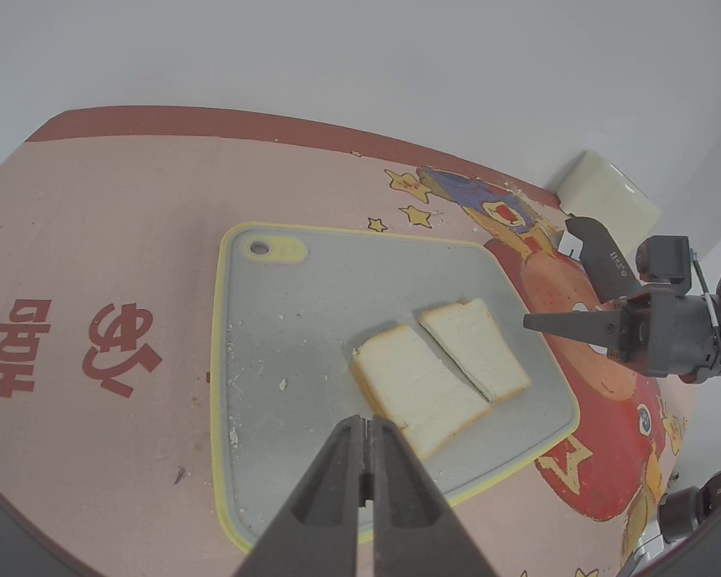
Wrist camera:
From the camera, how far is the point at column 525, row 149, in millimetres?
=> 496 millimetres
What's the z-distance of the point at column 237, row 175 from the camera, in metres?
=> 0.231 metres
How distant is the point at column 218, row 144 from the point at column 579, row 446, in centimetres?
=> 44.4 centimetres
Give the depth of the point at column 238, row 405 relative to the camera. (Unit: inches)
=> 4.7 inches
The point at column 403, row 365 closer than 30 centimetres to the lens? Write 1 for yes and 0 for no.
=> 1
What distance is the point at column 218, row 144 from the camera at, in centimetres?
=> 25.7 centimetres
